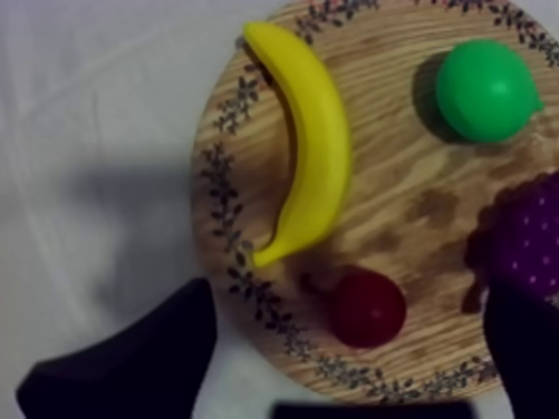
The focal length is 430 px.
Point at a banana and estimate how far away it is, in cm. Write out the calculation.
Location: (308, 217)
Edge pixels: (295, 36), (303, 249)
Span in the image = √((303 - 295)² + (249 - 36)²) = 213 px
Real span ≈ 13.2 cm
Distance = focal length × real span / span in the image = 430 × 13.2 / 213 = 26.6 cm
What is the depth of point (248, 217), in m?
0.278
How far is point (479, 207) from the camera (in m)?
0.307
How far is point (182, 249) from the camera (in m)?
0.280
